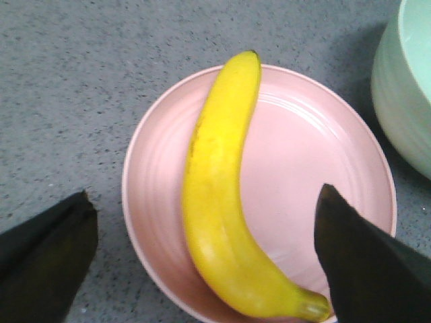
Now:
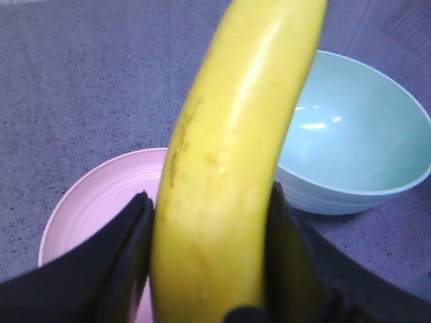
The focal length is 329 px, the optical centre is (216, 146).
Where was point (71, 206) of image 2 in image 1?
[168, 127]
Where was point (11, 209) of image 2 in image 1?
[99, 113]
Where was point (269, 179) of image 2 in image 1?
moved
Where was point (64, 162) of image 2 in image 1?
[157, 66]
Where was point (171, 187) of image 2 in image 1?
moved
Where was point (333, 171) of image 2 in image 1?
out of view
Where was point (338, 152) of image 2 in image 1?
out of view
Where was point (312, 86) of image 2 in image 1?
out of view
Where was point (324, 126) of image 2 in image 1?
out of view
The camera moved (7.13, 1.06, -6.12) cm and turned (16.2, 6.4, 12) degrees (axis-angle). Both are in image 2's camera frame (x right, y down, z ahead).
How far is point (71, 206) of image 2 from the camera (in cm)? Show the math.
In image 1: (168, 127)
Lens distortion: small
Corrected for the turn = (168, 127) rotated by (-16.2, -6.4, -12) degrees = (135, 237)
Parallax in x = 135 - 71 = 64 px
Pixels from centre = 135 - 216 = -81 px
Depth = (focal length × move right - pixels from centre × move ahead) / parallax = (329 × 7.13 - (-81) × (-6.12)) / 64 = (2345.77 - 495.72) / 64 = 1850.05 / 64 = 28.9 cm
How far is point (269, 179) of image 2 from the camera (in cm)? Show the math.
In image 1: it moved, so can't triangulate
Depth ≈ 11.0 cm
